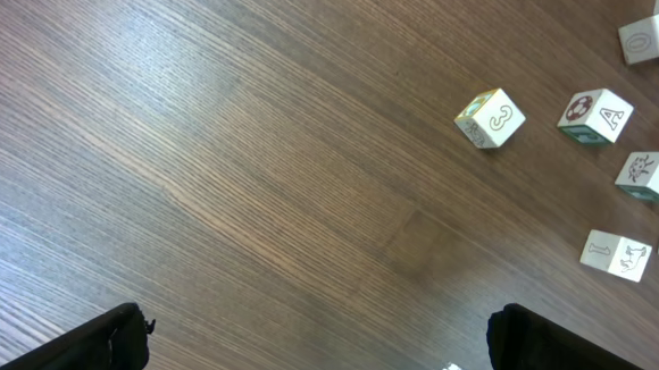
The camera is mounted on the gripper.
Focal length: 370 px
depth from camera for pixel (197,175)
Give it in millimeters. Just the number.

267

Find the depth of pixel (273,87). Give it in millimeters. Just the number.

271

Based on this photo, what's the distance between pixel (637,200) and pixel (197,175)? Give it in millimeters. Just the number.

367

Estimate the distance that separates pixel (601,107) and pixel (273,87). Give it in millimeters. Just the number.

243

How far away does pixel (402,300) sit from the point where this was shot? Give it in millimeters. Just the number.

295

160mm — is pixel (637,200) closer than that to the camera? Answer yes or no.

no

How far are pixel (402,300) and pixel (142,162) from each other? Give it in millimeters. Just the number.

223

